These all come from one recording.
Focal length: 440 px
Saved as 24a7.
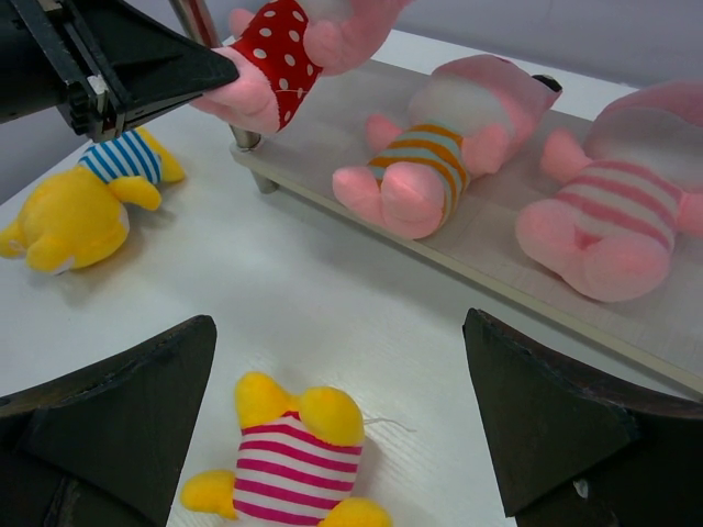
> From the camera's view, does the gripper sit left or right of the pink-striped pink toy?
Left
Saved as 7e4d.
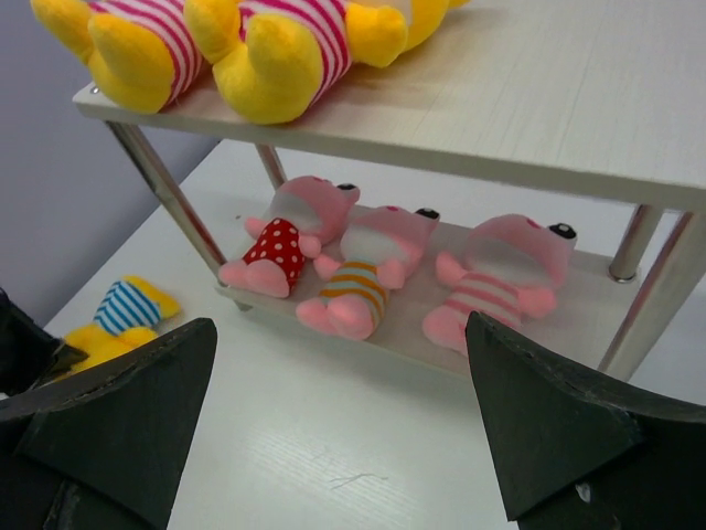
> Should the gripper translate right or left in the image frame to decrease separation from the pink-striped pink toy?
Right
